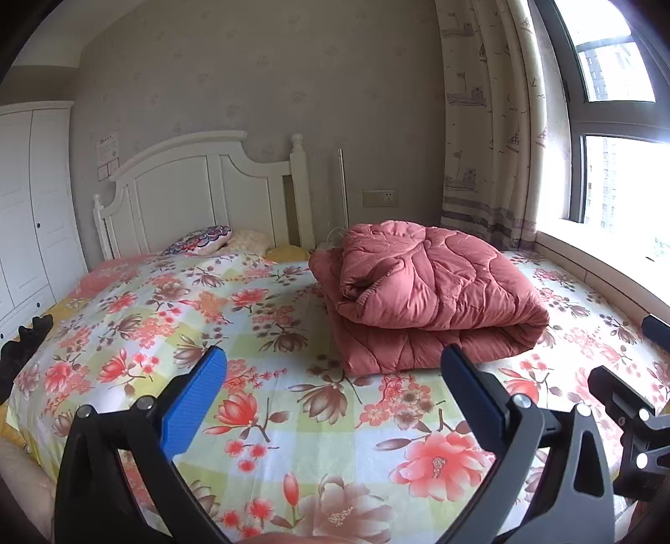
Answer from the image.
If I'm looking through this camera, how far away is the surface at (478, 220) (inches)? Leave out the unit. 35.1
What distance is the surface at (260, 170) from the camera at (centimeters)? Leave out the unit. 115.4
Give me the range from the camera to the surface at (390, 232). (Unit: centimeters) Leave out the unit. 37.8
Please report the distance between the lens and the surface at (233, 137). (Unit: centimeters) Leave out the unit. 108.5
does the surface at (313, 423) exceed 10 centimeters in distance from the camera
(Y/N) Y.
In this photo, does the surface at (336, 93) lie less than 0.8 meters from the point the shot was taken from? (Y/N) N.
